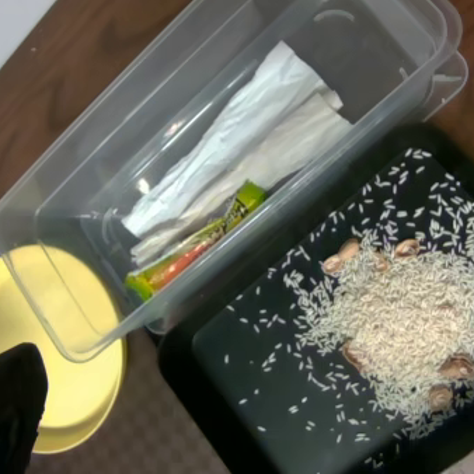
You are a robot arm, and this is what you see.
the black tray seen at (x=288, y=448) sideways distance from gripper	right: 2 cm
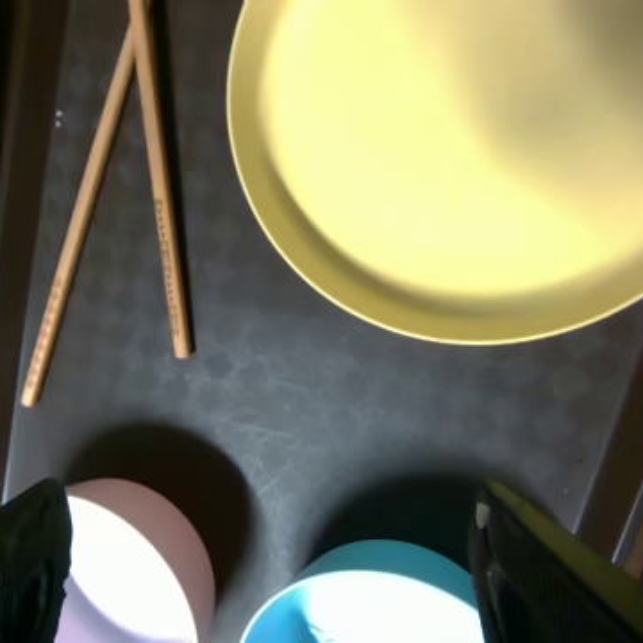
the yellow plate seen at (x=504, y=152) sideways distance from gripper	right: 9 cm
